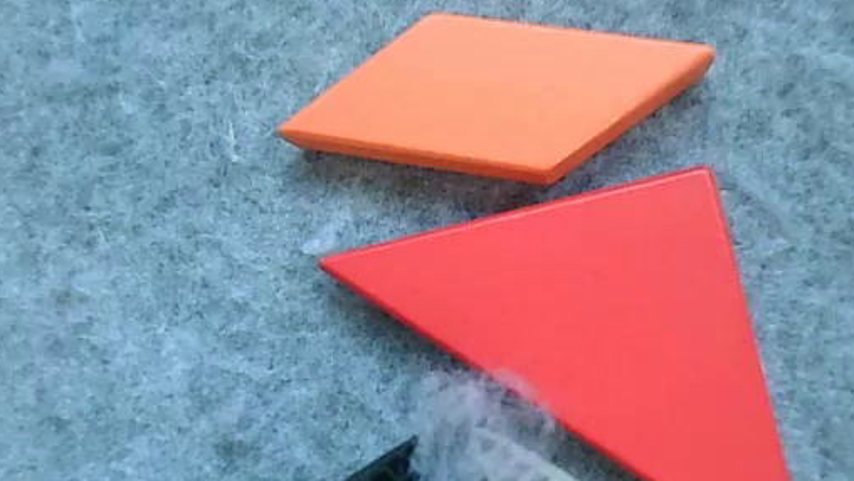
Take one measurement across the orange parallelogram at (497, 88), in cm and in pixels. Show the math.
True span ≈ 2.6 cm
Opposite edges: (487, 176), (505, 20)
Apparent span = √((505 − 487)² + (176 − 20)²) = 157 px
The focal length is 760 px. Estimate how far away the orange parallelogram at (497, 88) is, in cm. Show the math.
Distance = focal length × true span ÷ apparent span = 760 × 2.6 ÷ 157 = 12.6 cm
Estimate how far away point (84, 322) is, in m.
0.144
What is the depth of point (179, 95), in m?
0.144
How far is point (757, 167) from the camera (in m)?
0.128
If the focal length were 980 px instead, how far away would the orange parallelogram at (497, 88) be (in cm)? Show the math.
Distance = focal length × true span ÷ apparent span = 980 × 2.6 ÷ 157 = 16.2 cm
